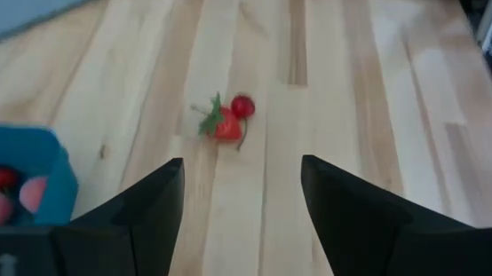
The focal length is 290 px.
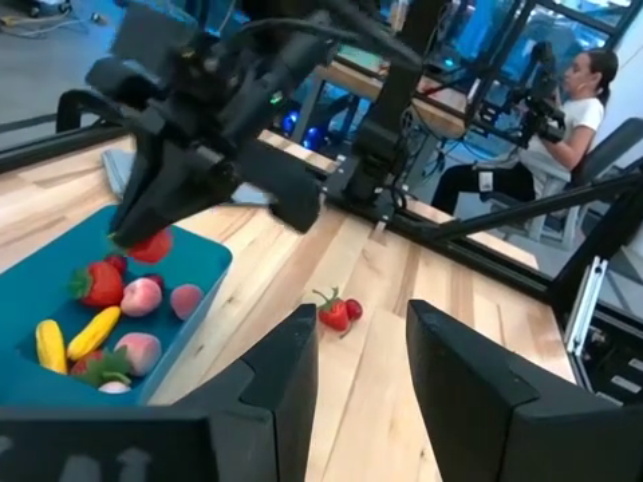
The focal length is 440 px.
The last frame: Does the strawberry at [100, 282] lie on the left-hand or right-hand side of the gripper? left
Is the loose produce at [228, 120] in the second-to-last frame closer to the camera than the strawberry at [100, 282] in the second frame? yep
